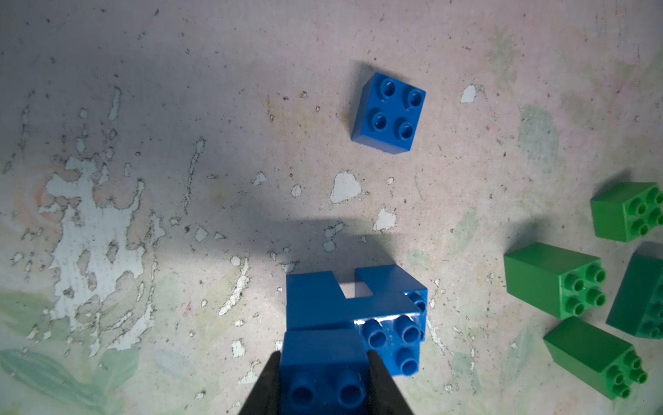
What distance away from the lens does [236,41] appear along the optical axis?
4.92 inches

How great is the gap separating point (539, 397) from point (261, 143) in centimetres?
31.6

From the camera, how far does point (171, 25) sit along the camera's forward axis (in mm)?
119

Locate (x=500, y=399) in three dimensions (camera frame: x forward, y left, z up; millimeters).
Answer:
(206, -157, -147)

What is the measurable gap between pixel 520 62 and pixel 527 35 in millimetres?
14

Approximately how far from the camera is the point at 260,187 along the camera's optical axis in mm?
140

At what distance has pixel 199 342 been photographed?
0.498 ft

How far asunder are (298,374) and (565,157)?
0.227m

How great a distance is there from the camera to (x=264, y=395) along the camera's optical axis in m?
0.069

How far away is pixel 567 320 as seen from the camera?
0.200 metres

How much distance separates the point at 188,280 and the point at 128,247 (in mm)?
37

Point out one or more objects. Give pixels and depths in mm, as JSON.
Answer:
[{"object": "loose blue brick", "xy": [390, 111], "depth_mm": 127}]

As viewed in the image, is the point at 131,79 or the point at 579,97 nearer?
the point at 131,79

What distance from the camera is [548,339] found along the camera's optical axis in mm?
198

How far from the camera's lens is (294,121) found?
13.7cm

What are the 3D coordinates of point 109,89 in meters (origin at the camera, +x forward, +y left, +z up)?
(0.120, 0.110, 0.064)

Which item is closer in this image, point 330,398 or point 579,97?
point 330,398

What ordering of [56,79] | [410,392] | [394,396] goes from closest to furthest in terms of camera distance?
[394,396] < [56,79] < [410,392]
